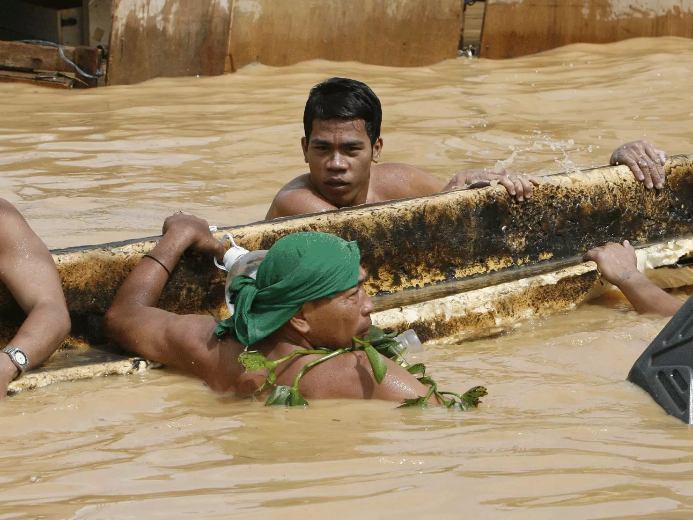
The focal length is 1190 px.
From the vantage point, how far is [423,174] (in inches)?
236

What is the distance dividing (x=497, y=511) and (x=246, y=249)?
7.28 feet

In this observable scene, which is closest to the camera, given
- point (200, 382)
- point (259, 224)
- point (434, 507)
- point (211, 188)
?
point (434, 507)

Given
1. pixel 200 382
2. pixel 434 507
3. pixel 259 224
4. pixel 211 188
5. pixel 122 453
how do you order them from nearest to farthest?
pixel 434 507, pixel 122 453, pixel 200 382, pixel 259 224, pixel 211 188

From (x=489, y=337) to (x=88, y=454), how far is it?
79.9 inches

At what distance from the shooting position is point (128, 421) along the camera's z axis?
3665 millimetres

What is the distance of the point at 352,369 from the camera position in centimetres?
385

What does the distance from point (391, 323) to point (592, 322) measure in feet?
3.12

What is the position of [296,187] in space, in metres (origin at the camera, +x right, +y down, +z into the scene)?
(-0.23, -0.33, 5.40)

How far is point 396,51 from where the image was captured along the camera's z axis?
1092 centimetres

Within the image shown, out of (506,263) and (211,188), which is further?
(211,188)

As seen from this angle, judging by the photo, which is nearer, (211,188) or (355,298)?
(355,298)

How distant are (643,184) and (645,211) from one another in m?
0.14

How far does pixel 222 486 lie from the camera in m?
3.00

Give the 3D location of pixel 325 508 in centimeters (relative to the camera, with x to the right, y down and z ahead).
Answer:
(-5, 59, 281)

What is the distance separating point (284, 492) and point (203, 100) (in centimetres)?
681

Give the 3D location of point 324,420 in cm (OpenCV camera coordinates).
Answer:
(-7, 49, 361)

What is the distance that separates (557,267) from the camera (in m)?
5.70

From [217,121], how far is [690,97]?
3917 millimetres

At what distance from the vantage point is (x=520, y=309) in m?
5.05

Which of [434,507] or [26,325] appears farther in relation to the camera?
[26,325]

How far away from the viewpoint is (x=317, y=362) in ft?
12.5

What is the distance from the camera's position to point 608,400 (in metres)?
3.87
